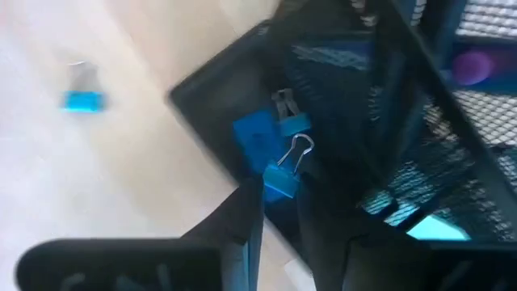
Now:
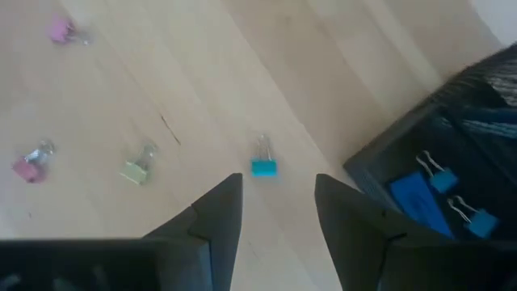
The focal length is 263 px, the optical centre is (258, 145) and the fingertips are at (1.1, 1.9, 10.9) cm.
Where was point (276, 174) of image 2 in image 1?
[97, 110]
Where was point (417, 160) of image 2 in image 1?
[272, 100]
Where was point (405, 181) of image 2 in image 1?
[249, 120]
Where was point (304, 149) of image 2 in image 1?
[133, 78]
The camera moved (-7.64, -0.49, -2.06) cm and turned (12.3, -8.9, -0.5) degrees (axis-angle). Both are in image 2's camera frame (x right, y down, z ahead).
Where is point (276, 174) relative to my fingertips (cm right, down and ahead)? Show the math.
In image 1: (97, 110)
Lens distortion: small
Corrected for the turn = (97, 110) rotated by (-12.3, 8.9, 0.5) degrees = (149, 166)
Shift in x = 149 - 276 = -127 px
Pixels from centre = 149 - 258 = -109 px
Depth = (focal length * move right - pixels from centre * move ahead) / shift = (263 * (-7.64) - (-109) * (-2.06)) / (-127) = (-2009.32 - 224.54) / (-127) = -2233.86 / (-127) = 17.6 cm
Right of the camera = (x - centre x) * depth / focal length = (276 - 258) * 17.6 / 263 = 1.2 cm
Down from the camera = (y - centre y) * depth / focal length = (174 - 145) * 17.6 / 263 = 1.9 cm
Offset = (right, down, depth) - fingertips = (1.2, 1.9, 17.6) - (1.1, 1.9, 10.9) = (0.1, 0.0, 6.7) cm
Between the fingers? no
